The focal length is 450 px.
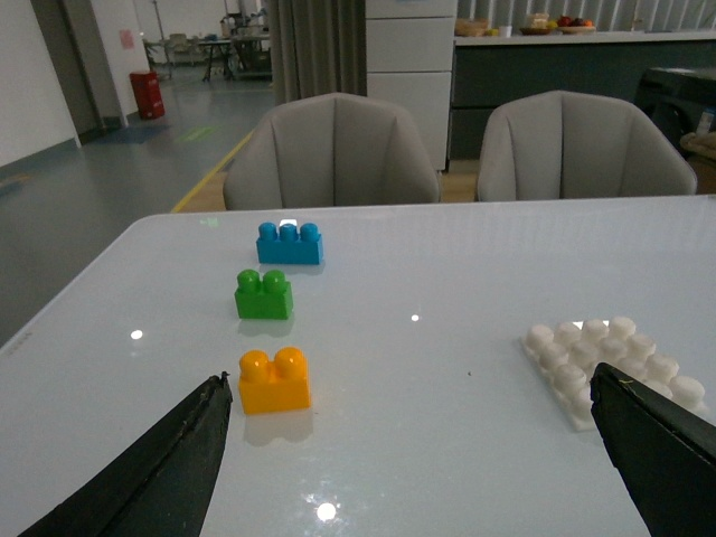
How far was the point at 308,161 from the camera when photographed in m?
1.047

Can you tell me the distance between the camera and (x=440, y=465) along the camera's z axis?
0.370 meters

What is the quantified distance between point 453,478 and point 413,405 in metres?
0.082

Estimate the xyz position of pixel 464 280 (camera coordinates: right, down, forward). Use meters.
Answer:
(0.150, 0.007, 0.630)

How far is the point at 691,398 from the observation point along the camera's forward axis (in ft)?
1.299

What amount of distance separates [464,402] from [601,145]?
92.4cm

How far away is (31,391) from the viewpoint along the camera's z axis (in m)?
0.463

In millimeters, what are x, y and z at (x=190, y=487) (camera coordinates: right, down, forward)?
(-30, 38, 79)

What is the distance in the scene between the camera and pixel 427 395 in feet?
1.440

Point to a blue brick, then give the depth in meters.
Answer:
[289,242], 0.660 meters

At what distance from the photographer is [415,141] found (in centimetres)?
102.1

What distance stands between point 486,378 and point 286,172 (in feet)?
2.465

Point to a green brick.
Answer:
[265, 293]

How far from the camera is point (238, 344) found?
51.7 centimetres

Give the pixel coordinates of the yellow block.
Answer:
(274, 379)

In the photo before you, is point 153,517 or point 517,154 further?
point 517,154

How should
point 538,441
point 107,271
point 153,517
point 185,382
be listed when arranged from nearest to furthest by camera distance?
1. point 153,517
2. point 538,441
3. point 185,382
4. point 107,271

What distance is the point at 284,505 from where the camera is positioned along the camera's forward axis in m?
0.343

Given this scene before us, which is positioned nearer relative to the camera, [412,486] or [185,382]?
[412,486]

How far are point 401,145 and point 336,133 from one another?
0.153 metres
